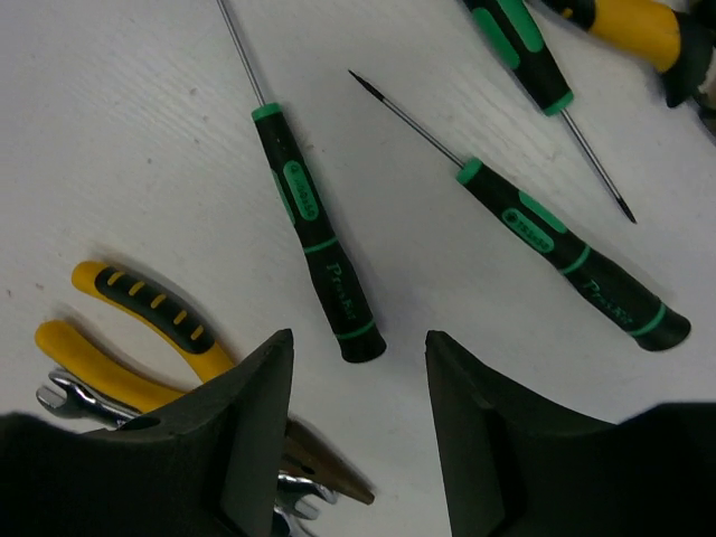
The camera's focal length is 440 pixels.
Along the camera's viewing axis, the point at (244, 379) is 10 cm out.
Along the camera's viewing axis, the silver wrench at (67, 397) is 20 cm out.
Along the camera's viewing axis, the point at (426, 192) is 16 cm out.
Along the camera's viewing axis, the point at (118, 374) is 19 cm out.
Along the camera's viewing axis, the point at (312, 336) is 18 cm out.
